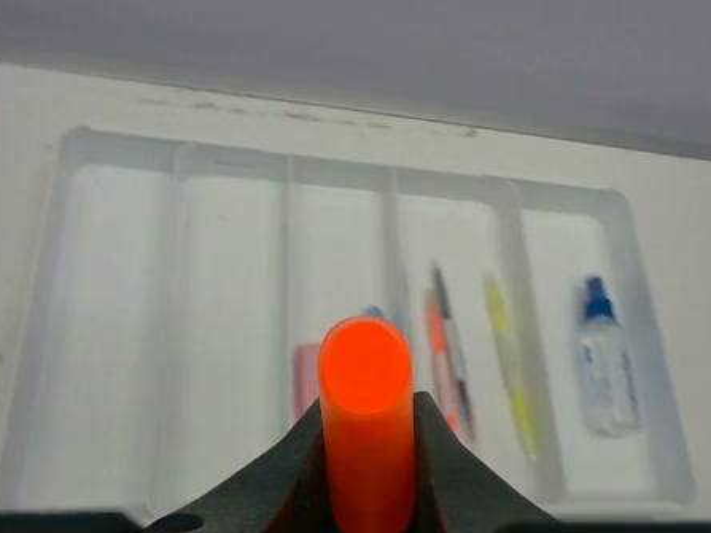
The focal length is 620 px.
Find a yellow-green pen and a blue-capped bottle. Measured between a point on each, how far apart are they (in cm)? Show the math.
Yellow-green pen: pixel (497, 306), depth ≈ 49.1 cm
Blue-capped bottle: pixel (606, 373), depth ≈ 47.4 cm
Offset in the image plane ≈ 9.7 cm
Depth offset = 49.1 - 47.4 = 1.7 cm
Straight-line distance = √(offset in the image plane² + depth offset²) = √(9.7² + 1.7²) = 9.8 cm
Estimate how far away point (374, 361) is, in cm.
10.4
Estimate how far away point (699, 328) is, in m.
0.55
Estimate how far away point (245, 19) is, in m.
0.48
